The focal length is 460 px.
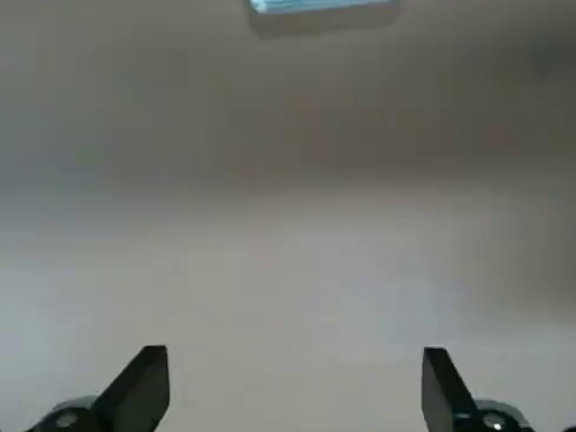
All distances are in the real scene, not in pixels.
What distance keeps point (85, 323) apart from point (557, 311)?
0.49 m

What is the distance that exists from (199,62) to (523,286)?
397 mm

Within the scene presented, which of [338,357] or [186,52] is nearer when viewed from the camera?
[186,52]

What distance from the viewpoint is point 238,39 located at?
0.44 meters

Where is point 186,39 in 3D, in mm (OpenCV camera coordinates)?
(-96, -168, 437)

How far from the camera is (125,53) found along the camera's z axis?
441 millimetres

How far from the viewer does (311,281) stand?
0.47 meters

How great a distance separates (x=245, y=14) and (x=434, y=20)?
0.594 feet

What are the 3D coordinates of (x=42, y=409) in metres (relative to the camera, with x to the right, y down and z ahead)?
(-0.252, 0.199, 0.490)

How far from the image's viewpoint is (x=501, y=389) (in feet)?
1.56

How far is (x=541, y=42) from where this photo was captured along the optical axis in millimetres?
428

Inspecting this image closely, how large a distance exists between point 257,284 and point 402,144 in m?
0.20

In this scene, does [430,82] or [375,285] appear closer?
[430,82]

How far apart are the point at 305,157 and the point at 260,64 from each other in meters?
0.10

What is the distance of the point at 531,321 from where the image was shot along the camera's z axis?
465 millimetres

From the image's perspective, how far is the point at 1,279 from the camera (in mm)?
473

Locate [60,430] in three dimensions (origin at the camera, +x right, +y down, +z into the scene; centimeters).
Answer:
(-4.7, 4.5, 9.9)

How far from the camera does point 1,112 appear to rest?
0.45 meters

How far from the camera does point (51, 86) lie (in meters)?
0.45

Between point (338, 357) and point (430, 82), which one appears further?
point (338, 357)

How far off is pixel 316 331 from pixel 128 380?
14.38 inches
